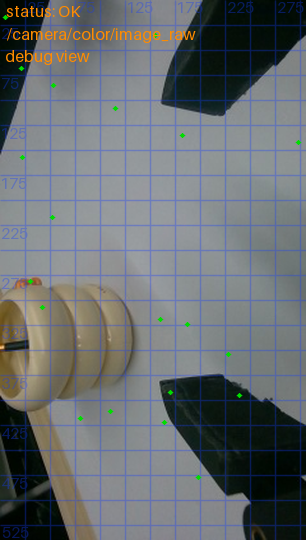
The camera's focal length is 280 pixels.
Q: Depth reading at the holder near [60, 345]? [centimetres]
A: around 20.4 cm
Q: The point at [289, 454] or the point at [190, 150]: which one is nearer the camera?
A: the point at [289, 454]
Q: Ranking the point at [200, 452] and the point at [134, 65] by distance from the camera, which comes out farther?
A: the point at [134, 65]
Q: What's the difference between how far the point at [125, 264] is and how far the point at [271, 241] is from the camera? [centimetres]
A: around 9.0 cm
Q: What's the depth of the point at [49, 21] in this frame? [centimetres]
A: around 41.6 cm
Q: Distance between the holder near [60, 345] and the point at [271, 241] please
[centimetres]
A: around 17.0 cm
